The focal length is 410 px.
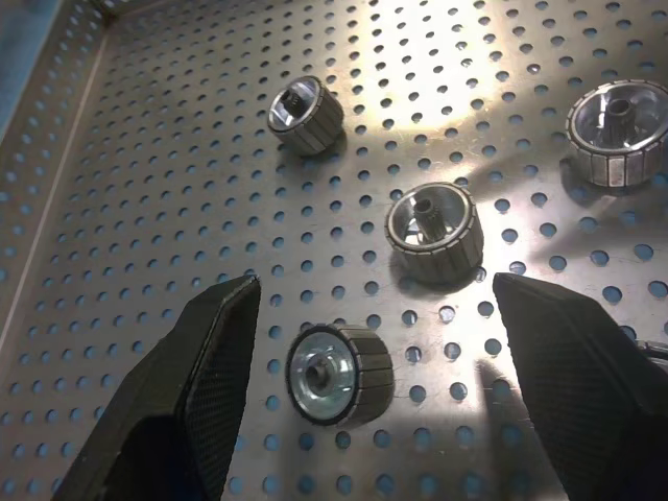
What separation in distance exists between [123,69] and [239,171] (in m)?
0.169

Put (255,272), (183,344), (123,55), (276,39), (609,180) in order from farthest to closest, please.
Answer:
(123,55), (276,39), (255,272), (609,180), (183,344)

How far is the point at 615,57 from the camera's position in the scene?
0.603 feet

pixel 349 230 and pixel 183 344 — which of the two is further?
pixel 349 230

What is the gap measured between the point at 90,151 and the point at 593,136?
29.9 cm

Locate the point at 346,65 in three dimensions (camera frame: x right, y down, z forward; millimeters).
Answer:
(5, -111, 238)

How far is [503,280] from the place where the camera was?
0.105 m

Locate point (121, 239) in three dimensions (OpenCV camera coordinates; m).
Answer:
(-0.125, -0.008, 0.235)

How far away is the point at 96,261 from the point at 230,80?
0.140 metres

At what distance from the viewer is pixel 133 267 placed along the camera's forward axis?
8.84 inches

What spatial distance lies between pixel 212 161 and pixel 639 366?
8.86 inches

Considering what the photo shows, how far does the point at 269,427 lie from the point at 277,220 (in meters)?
0.098

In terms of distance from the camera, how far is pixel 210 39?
0.294 meters

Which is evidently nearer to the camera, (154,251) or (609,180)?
(609,180)

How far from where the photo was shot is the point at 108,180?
10.29 inches

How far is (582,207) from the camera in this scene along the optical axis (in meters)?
0.162

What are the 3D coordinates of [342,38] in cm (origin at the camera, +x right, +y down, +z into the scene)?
(0.4, -13.3, 24.9)

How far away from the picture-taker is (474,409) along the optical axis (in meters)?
0.143

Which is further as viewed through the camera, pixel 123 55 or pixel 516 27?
pixel 123 55

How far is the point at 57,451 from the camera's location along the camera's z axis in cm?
19.0

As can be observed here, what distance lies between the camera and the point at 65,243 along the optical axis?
24.7 centimetres

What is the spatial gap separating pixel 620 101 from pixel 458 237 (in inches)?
3.27

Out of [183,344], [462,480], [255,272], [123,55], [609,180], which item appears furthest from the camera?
[123,55]
